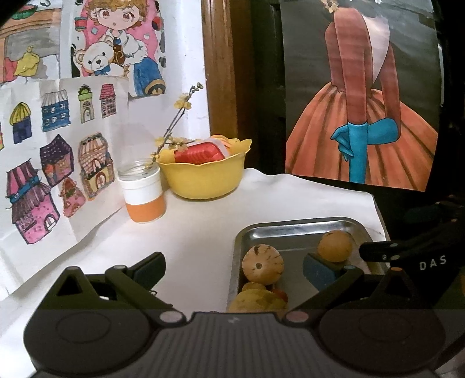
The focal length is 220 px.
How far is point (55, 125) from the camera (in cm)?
21.8
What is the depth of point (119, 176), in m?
0.350
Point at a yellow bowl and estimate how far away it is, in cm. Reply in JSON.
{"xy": [210, 180], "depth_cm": 40.8}
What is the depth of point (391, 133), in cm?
56.4
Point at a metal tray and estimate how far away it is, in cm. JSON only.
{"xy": [294, 238], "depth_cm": 32.4}
